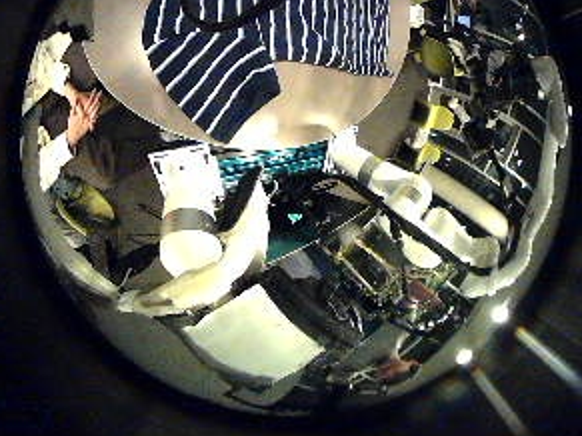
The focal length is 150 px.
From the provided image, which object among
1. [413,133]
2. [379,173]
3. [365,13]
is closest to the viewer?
[365,13]

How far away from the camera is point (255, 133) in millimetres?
231

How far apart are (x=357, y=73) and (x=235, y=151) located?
336 millimetres

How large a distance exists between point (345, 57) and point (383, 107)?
6.058 ft

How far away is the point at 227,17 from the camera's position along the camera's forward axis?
2.45 inches

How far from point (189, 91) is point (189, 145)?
135mm

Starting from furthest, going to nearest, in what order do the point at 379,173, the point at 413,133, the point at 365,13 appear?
the point at 413,133 → the point at 379,173 → the point at 365,13

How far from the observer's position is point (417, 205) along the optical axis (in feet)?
0.943

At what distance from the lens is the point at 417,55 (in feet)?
2.660

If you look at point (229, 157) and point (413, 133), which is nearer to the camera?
point (229, 157)

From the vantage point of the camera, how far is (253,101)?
17.3 centimetres

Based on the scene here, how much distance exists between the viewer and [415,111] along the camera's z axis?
1746mm

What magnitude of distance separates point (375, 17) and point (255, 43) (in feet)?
1.020

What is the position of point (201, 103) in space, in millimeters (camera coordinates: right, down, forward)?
(-131, -141, 147)

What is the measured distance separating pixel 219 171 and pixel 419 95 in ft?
11.188

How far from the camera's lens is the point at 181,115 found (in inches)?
6.03

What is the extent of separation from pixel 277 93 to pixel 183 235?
0.803 ft

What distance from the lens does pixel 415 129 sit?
2.318m

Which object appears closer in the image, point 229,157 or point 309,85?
point 309,85

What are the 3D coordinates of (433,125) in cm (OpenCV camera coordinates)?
(270.5, -133.4, 175.3)

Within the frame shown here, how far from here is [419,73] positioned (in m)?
1.158

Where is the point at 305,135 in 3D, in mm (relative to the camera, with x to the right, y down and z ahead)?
(30, -170, 285)

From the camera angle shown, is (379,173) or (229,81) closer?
(229,81)
